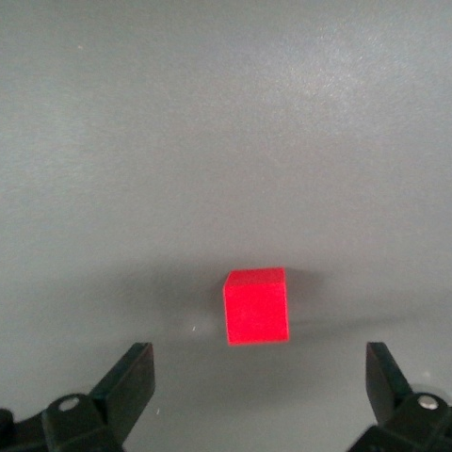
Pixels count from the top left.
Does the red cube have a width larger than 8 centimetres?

No.

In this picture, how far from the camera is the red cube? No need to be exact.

19 centimetres.

